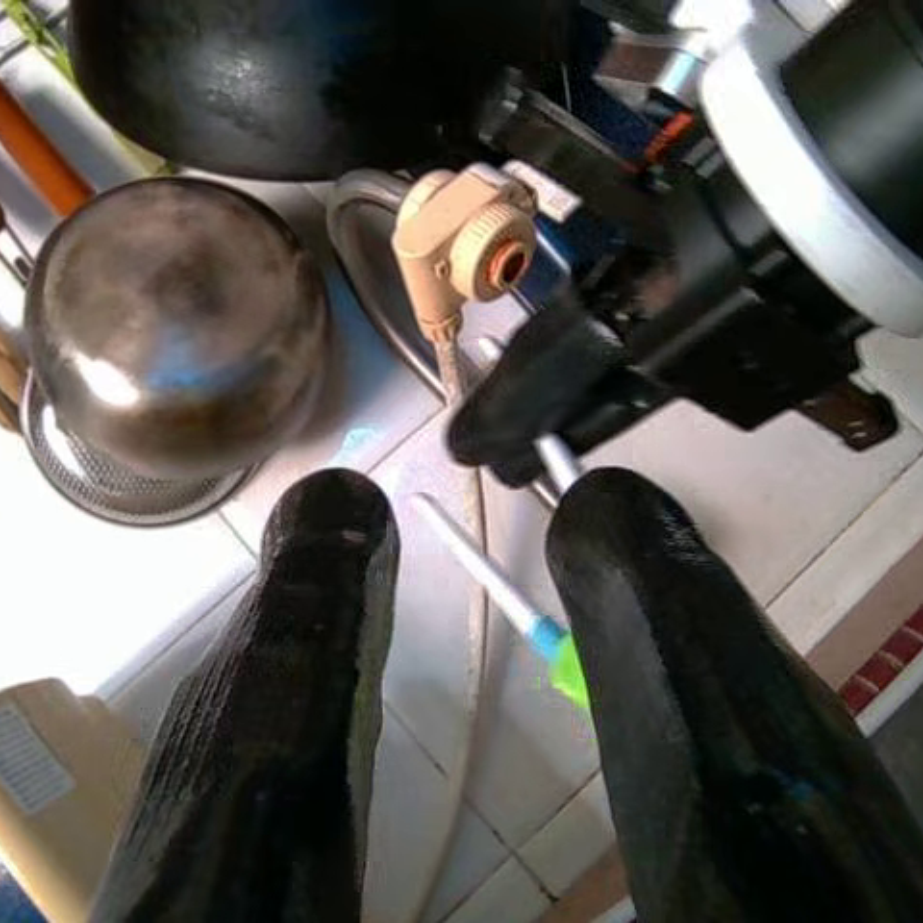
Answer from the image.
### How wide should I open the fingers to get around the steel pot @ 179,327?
164 mm

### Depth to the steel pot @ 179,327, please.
409 mm

